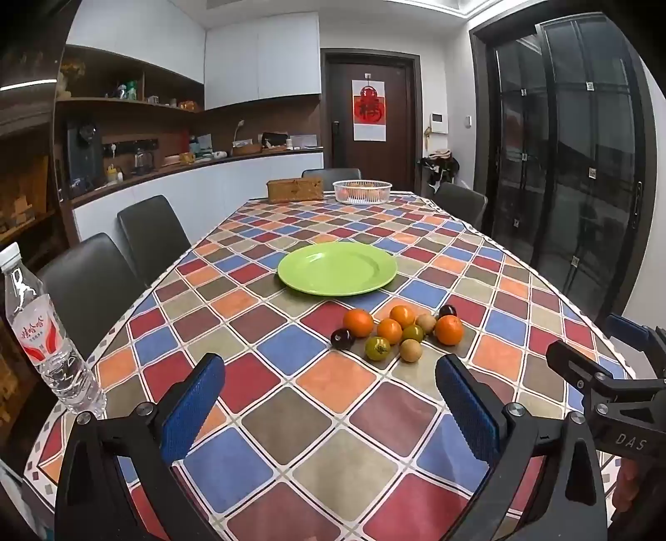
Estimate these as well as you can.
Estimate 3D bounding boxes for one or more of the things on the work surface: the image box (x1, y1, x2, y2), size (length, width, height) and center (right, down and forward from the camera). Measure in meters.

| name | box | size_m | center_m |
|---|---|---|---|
| green fruit | [365, 336, 391, 361] | [0.028, 0.019, 0.025] | [0.051, 0.094, 0.284] |
| dark purple fruit | [331, 328, 355, 350] | [0.025, 0.015, 0.024] | [0.011, 0.087, 0.303] |

